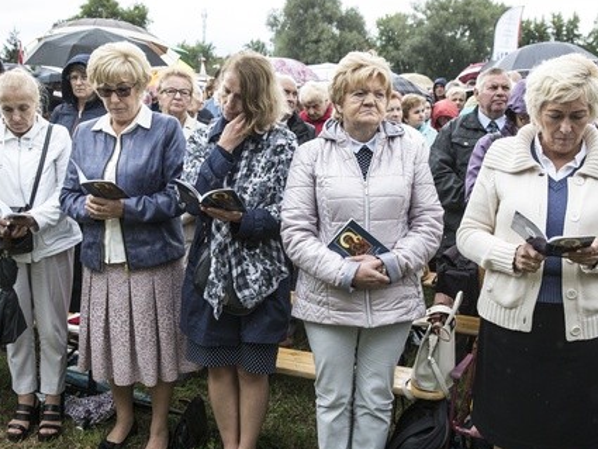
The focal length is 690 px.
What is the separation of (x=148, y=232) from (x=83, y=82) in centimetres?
221

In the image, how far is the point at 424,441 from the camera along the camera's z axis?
315cm

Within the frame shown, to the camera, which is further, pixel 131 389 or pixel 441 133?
pixel 441 133

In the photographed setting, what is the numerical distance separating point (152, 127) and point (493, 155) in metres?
1.73

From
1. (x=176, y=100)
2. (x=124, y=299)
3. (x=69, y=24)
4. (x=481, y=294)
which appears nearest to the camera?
(x=481, y=294)

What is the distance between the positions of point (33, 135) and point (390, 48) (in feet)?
187

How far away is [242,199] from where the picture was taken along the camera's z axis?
313 centimetres

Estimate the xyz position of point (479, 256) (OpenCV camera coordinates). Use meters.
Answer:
(0.70, 0.13, 2.73)

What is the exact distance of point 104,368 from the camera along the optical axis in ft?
11.8

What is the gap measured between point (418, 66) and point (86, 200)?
53164 mm

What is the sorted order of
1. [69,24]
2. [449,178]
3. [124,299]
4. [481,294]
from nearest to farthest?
1. [481,294]
2. [124,299]
3. [449,178]
4. [69,24]

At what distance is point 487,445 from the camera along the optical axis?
3.36 metres

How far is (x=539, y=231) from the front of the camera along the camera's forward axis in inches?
96.7

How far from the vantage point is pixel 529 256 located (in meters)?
2.52

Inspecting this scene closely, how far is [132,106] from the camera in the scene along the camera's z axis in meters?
3.52

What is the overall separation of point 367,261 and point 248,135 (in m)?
0.84

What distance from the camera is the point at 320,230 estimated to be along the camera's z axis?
307 cm

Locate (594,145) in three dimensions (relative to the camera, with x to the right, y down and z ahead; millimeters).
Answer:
(1123, -300, 2679)

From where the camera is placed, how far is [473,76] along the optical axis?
65.9 ft

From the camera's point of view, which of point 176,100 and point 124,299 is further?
point 176,100

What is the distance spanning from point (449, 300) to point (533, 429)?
4.57 feet

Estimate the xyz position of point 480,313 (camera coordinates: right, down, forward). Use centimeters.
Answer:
(73, 36, 281)

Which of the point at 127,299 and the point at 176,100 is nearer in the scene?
the point at 127,299
